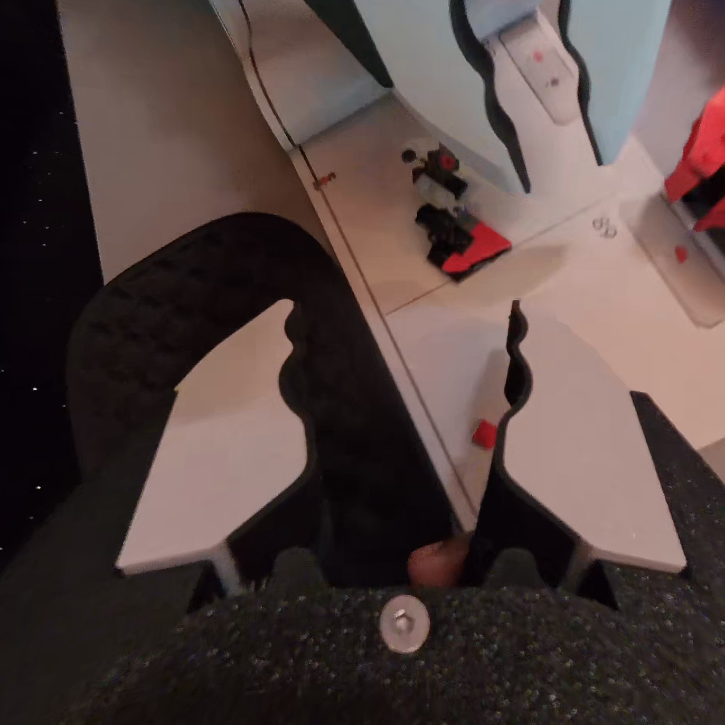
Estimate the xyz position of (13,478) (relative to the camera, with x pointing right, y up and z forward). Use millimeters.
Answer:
(-156, -50, 222)

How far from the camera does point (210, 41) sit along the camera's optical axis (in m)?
0.218

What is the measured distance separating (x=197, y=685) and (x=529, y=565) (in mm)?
41

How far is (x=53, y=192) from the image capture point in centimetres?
23.3

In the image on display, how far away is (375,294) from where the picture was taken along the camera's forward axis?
0.173m

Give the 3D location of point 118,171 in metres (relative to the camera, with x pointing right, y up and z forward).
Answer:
(-0.120, 0.099, 0.224)

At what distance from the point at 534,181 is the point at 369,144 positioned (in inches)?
2.91

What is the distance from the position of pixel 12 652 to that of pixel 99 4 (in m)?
0.320

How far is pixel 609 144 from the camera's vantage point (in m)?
0.111

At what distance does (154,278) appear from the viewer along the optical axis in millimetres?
187

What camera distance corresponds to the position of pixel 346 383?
0.511 ft

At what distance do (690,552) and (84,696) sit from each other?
7.8 cm

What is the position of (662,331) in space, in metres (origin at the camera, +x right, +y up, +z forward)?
(0.108, 0.012, 0.138)

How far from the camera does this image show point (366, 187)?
180mm

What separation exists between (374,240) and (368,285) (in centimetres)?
2.0

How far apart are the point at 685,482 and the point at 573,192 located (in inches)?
4.99

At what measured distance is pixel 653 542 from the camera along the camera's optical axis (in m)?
0.059

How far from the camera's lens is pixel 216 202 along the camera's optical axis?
8.03 inches
